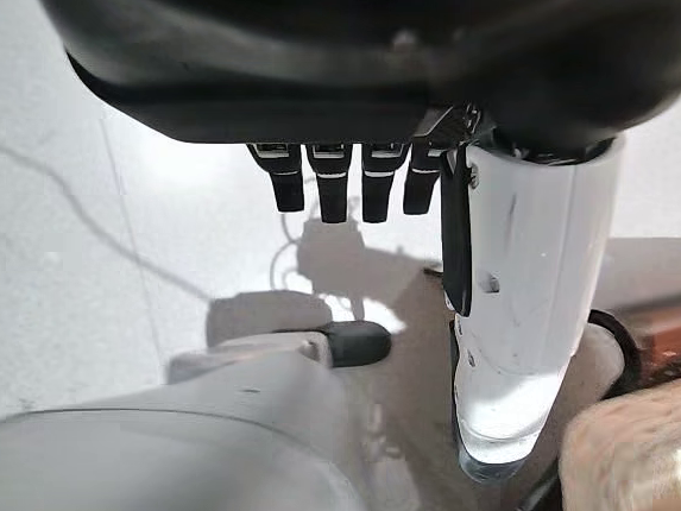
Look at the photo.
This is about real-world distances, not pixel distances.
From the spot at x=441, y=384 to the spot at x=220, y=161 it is 44 cm.
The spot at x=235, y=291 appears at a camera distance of 54 cm.
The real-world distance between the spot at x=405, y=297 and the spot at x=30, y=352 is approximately 50 cm.
